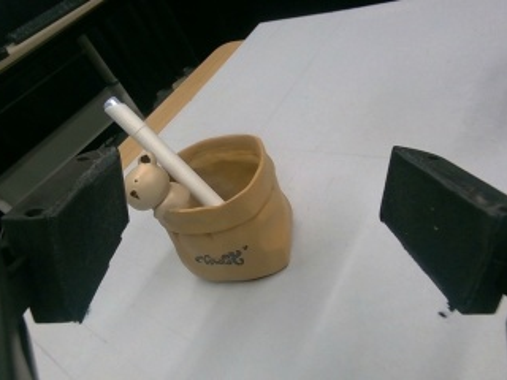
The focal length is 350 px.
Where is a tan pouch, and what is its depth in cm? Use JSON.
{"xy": [232, 236], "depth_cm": 19.8}
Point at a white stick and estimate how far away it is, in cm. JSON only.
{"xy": [118, 110], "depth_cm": 21.6}
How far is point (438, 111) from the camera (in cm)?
27.5
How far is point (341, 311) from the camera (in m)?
0.196
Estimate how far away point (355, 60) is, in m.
0.377
